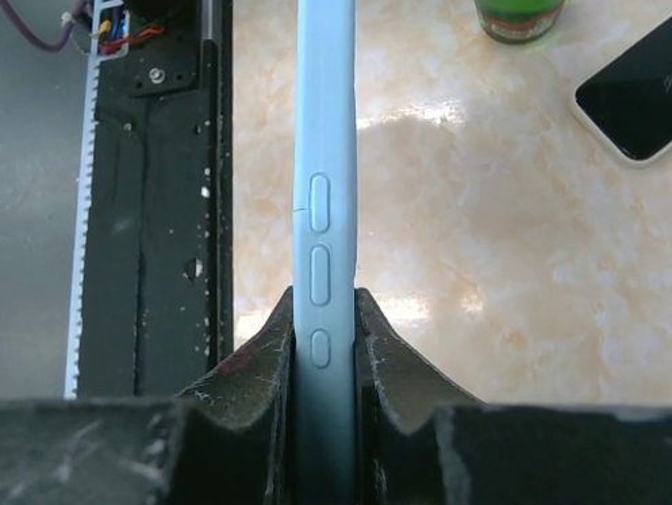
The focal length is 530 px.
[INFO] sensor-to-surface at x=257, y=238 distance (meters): 0.43
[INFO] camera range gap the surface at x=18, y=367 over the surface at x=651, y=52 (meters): 0.10
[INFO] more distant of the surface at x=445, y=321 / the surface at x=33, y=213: surface at x=33, y=213
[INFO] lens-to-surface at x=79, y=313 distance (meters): 0.45
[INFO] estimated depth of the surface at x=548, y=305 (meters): 0.36
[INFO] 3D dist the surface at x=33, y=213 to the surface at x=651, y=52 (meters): 0.52
